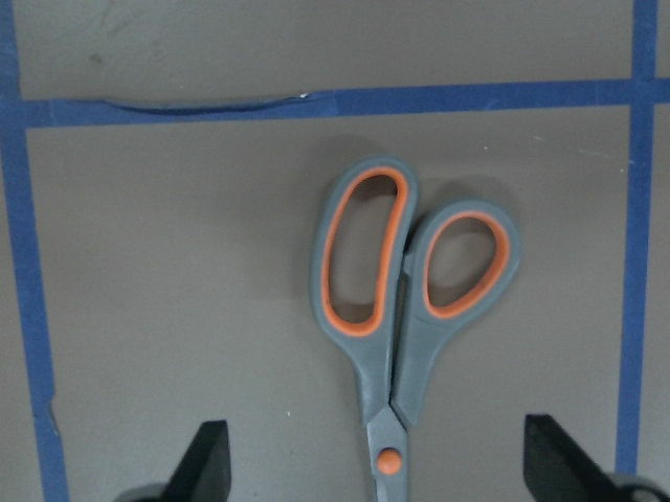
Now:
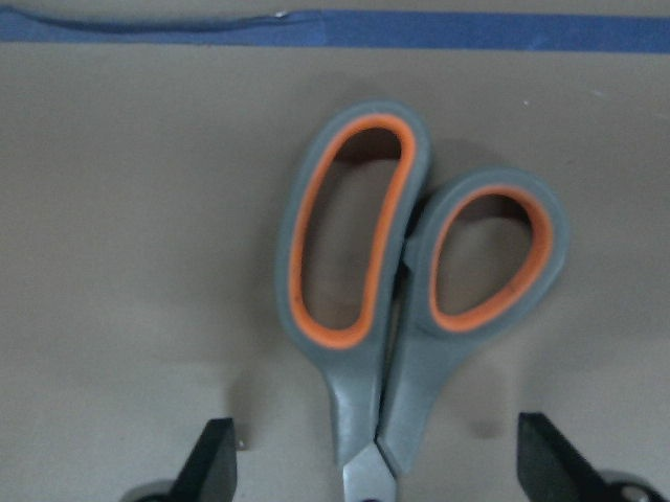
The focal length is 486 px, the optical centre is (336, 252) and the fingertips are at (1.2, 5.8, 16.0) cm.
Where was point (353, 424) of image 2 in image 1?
[372, 391]
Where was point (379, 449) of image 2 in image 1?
[392, 409]
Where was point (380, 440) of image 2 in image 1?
[393, 402]
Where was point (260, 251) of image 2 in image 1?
[297, 269]
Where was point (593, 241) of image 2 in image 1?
[539, 245]
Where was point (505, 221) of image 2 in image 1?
[475, 235]
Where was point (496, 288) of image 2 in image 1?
[472, 284]
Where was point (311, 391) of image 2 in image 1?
[340, 369]
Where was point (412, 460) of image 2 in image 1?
[418, 415]
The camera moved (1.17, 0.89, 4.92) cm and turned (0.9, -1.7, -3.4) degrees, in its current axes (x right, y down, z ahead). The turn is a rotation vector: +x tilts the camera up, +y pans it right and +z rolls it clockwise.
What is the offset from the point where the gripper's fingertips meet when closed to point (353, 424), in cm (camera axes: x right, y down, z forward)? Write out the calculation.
In image 1: (372, 391)
Lens distortion: small
With the camera's turn undone = (372, 391) rotated by (-0.9, 1.7, 3.4) degrees = (378, 402)
Shift in x = 378 - 353 = 25 px
Pixels from centre = 378 - 336 = 42 px
Depth = (focal length · move right - pixels from centre · move ahead) / shift = (486 · 1.17 - 42 · 4.92) / 25 = (568.62 - 206.64) / 25 = 361.98 / 25 = 14.5 cm
Right of the camera = (x - centre x) · depth / focal length = (353 - 336) · 14.5 / 486 = 0.5 cm
Down from the camera = (y - centre y) · depth / focal length = (424 - 252) · 14.5 / 486 = 5.1 cm
Offset = (right, down, depth) - fingertips = (0.5, 5.1, 14.5) - (1.2, 5.8, 16.0) = (-0.7, -0.7, -1.5) cm
If I closed now, would that point be between the fingertips? yes
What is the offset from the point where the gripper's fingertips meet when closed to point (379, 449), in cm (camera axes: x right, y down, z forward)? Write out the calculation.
In image 1: (392, 409)
Lens distortion: small
With the camera's turn undone = (392, 409) rotated by (-0.9, 1.7, 3.4) degrees = (397, 422)
Shift in y = 422 - 449 = -27 px
Pixels from centre = 422 - 252 = 170 px
Depth = (focal length · move down - pixels from centre · move ahead) / shift = (486 · 0.89 - 170 · 4.92) / (-27) = (432.54 - 836.4) / (-27) = -403.86 / (-27) = 15.0 cm
Right of the camera = (x - centre x) · depth / focal length = (379 - 336) · 15.0 / 486 = 1.3 cm
Down from the camera = (y - centre y) · depth / focal length = (449 - 252) · 15.0 / 486 = 6.1 cm
Offset = (right, down, depth) - fingertips = (1.3, 6.1, 15.0) - (1.2, 5.8, 16.0) = (0.1, 0.3, -1.0) cm
If I closed now, would that point be between the fingertips? yes
